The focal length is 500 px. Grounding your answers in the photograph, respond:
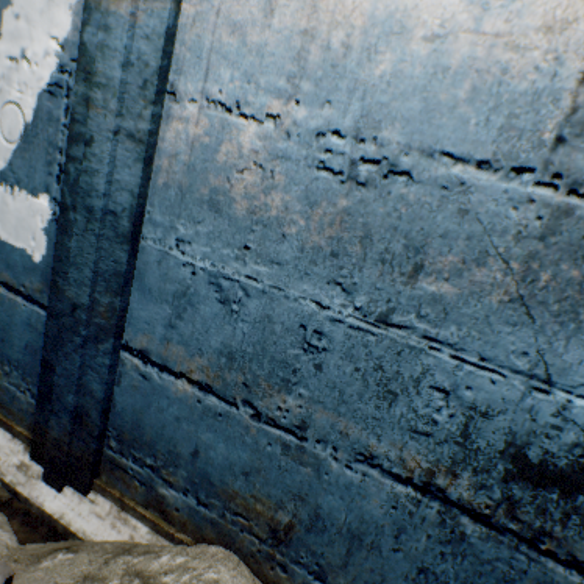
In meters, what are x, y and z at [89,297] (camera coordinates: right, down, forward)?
(-0.54, 0.02, 1.29)

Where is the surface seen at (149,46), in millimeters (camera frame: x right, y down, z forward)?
(-327, -548, 1155)

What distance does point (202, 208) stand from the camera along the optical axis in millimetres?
1186

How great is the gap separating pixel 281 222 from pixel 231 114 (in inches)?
10.4

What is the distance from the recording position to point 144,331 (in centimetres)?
130

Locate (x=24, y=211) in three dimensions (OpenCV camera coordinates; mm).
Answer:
(-796, -235, 1435)

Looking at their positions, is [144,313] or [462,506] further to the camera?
[144,313]

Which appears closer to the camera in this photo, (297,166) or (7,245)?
(297,166)

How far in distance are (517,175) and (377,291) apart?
1.03ft

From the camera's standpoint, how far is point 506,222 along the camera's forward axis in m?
0.94

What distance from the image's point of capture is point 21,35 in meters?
1.36

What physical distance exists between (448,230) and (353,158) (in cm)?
23

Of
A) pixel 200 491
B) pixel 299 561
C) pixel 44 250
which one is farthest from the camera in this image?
pixel 44 250

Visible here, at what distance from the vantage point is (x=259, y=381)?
1.17 meters

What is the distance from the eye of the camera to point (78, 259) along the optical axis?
129 cm

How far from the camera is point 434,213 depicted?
3.22 feet

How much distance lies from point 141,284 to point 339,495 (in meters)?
0.72

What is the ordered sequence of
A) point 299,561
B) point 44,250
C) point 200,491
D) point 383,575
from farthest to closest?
point 44,250, point 200,491, point 299,561, point 383,575

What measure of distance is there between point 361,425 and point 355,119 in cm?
63

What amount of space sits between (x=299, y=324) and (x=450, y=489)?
460 millimetres

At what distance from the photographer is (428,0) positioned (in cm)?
96

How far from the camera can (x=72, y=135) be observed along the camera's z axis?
1277 millimetres
